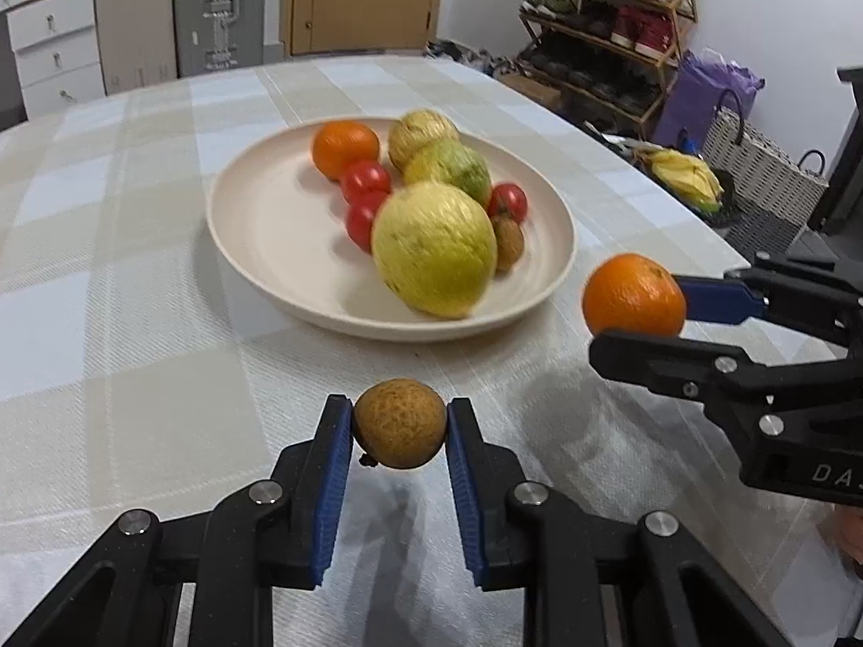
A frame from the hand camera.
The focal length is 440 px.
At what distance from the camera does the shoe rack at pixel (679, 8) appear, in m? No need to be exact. Estimated at 1.22 m.
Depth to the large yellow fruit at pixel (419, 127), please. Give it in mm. Looks like 302 mm.
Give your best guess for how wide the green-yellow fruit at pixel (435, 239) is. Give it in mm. Best guess: 62 mm.
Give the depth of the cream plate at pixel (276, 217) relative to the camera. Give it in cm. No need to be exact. 28 cm from the camera.
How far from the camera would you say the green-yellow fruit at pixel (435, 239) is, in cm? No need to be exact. It's about 20 cm away.
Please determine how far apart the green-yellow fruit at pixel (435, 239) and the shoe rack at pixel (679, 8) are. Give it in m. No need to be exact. Roughly 1.92 m in a straight line.
